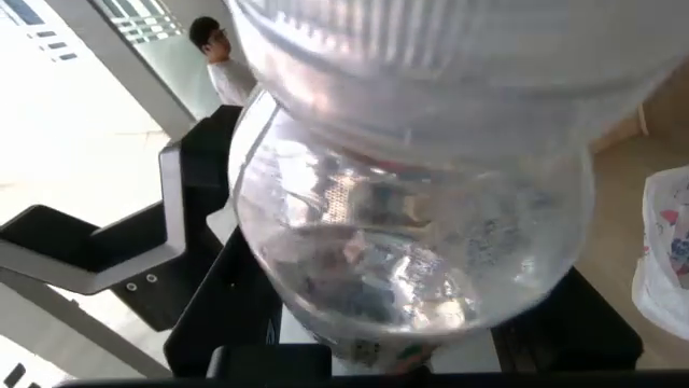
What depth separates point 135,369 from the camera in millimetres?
1343

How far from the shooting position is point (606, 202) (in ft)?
2.341

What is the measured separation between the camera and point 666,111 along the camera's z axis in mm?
735

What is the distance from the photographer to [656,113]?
0.737 metres

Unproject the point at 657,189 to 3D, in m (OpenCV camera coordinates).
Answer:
(0.510, -0.009, 0.568)

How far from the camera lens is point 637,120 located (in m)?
0.735

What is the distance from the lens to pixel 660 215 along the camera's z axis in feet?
1.906

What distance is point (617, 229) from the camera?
66.3 cm

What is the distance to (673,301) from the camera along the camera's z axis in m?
0.444

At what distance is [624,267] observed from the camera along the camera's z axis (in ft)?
1.974
